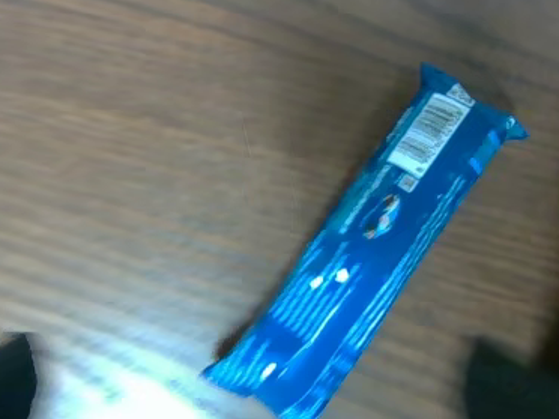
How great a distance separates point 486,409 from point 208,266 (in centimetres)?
17.2

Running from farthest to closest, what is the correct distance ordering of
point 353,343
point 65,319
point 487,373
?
point 65,319
point 353,343
point 487,373

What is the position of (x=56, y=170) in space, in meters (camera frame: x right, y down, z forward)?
(-0.118, -0.021, 0.248)

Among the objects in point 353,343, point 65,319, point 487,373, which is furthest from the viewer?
point 65,319

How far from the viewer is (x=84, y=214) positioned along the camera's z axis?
0.247 m

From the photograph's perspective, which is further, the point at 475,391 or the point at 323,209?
the point at 323,209

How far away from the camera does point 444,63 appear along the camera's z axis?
25.1 centimetres

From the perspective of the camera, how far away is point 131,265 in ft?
0.805

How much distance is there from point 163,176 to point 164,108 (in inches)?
1.40

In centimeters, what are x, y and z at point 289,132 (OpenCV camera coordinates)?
(0.4, -3.9, 24.9)

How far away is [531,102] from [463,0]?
6.2 cm

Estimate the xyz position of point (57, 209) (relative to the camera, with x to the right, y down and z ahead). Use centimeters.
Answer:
(-11.6, 0.0, 24.7)

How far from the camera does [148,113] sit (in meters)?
0.250

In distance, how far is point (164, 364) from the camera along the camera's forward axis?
0.243m

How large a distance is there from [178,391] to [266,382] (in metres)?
0.056

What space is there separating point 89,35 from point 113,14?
0.017 m

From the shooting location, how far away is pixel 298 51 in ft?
0.825

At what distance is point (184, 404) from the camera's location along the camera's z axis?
0.793 feet

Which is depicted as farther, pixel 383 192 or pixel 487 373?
pixel 383 192

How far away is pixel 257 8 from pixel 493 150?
137mm

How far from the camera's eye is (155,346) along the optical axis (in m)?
0.243

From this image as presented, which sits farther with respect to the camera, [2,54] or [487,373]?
[2,54]

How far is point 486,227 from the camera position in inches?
9.68
